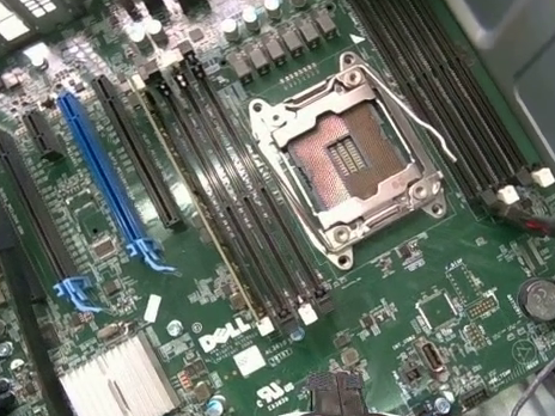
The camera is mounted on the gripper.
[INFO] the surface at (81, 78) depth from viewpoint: 26.9 centimetres.
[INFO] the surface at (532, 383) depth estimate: 20.9 centimetres.
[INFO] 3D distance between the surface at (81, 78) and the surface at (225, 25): 8.4 centimetres.
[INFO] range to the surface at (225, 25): 26.0 centimetres.
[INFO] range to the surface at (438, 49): 25.6 centimetres.
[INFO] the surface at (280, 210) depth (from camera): 24.3 centimetres.
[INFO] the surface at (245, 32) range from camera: 26.6 centimetres.
